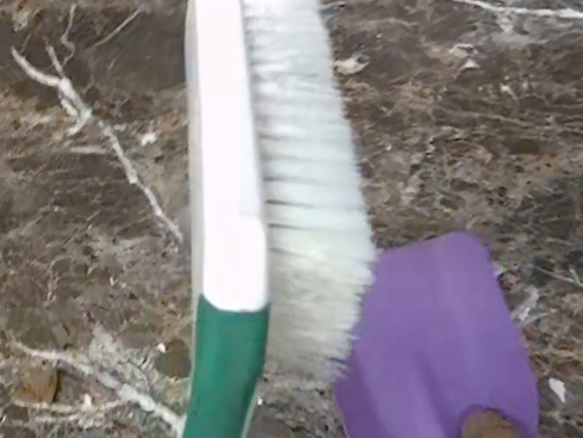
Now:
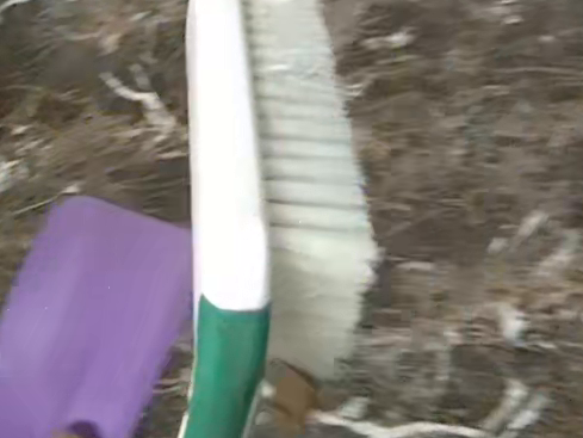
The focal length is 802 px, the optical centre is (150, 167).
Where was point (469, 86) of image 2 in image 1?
[423, 124]
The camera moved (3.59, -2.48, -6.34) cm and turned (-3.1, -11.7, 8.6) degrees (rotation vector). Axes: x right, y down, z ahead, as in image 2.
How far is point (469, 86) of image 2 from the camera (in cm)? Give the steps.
Same point in image 1: (423, 124)
Lens distortion: small
With the camera's turn undone = (423, 124) rotated by (3.1, 11.7, -8.6) degrees = (610, 16)
Shift in x = 610 − 469 = 141 px
Pixels from centre = 610 − 150 = 460 px
Depth = (focal length × move right − pixels from centre × move ahead) ÷ shift = (802 × 3.59 − 460 × (-6.34)) ÷ 141 = (2879.18 − (-2916.4)) ÷ 141 = 5795.58 ÷ 141 = 41.1 cm
